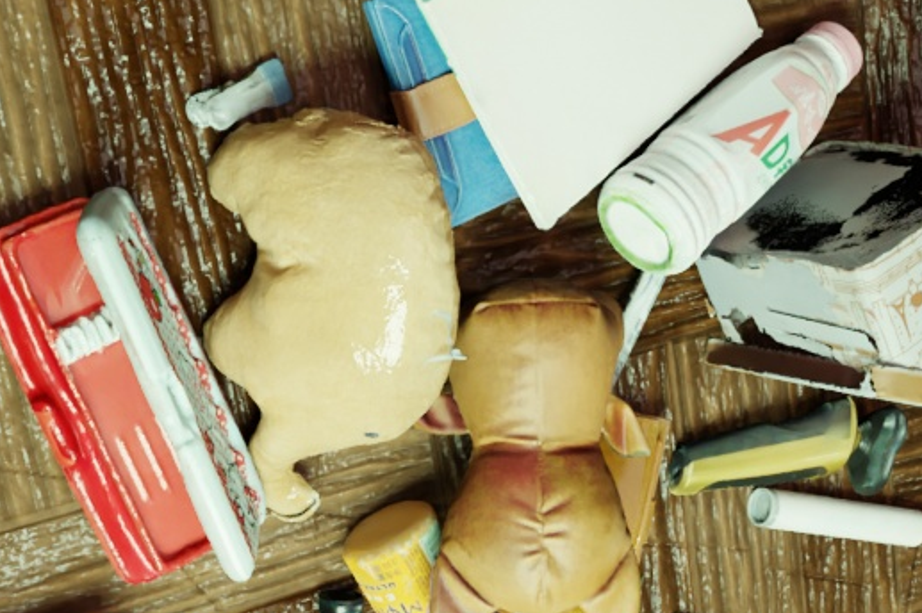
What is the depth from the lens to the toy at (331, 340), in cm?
85.1
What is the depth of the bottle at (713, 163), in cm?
96.5
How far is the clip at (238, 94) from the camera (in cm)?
84.4
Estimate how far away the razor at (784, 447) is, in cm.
105.1
